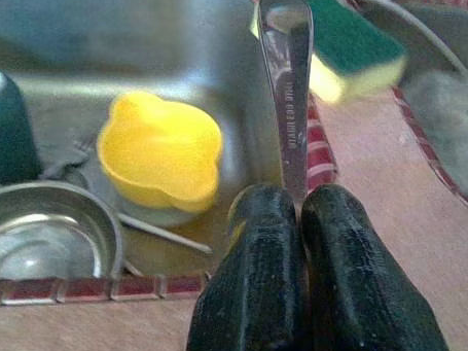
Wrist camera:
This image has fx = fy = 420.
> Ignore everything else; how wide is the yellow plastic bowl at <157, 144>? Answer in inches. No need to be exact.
~4 in
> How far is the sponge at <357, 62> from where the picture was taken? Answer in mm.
~281 mm
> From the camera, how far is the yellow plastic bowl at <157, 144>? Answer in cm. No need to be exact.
~39 cm
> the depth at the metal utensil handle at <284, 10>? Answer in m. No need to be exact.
~0.14 m
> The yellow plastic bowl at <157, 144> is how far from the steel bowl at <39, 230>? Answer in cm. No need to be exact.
~12 cm
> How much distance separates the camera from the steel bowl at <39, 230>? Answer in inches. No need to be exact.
~14 in
